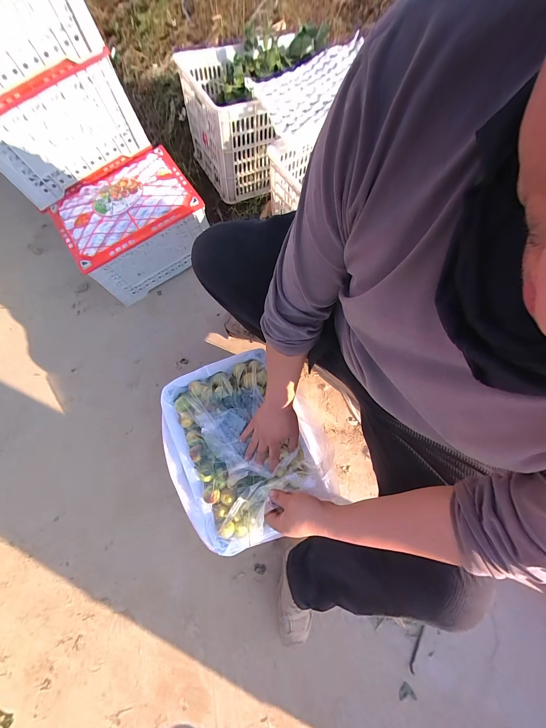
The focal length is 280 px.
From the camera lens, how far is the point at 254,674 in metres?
0.712

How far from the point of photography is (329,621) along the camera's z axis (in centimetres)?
75.1

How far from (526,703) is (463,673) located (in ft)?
0.519

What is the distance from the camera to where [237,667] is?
0.719m

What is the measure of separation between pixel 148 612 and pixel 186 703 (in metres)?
0.233

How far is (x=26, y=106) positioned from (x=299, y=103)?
65.8cm

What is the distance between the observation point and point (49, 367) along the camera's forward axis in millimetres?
915

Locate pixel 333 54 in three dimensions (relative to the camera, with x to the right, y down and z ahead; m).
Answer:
(0.178, -0.905, 0.807)

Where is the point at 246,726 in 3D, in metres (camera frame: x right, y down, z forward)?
(-0.069, 0.925, 0.703)

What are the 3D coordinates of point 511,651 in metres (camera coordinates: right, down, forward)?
(0.628, 0.757, 0.726)

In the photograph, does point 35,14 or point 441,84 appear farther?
point 35,14

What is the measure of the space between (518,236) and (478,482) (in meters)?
0.321

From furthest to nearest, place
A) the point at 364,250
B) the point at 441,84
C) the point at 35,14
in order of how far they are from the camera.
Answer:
the point at 35,14 → the point at 364,250 → the point at 441,84

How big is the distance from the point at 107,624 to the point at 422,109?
1192 millimetres

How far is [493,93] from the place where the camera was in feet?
0.527

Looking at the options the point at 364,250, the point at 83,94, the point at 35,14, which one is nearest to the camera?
the point at 364,250

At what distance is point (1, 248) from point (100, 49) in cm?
76.8

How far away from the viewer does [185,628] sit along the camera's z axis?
744mm

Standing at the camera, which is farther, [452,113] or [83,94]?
[83,94]

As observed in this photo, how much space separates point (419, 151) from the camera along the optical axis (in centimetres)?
19.0

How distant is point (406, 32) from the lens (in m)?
0.170

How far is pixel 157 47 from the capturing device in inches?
37.35

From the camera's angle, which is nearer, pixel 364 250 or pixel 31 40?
pixel 364 250
